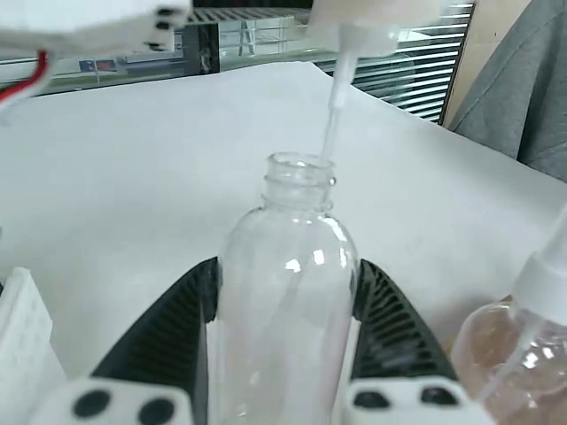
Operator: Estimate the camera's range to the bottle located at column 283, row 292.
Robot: roughly 123 millimeters
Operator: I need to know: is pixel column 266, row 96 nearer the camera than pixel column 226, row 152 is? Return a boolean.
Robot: false
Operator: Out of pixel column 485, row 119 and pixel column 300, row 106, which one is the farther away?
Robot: pixel column 300, row 106
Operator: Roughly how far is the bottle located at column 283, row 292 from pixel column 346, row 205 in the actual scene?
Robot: roughly 254 millimeters
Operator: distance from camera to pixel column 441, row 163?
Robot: roughly 445 millimeters
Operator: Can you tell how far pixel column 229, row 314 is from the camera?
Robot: roughly 128 millimeters
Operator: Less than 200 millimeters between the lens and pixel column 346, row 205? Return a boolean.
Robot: false
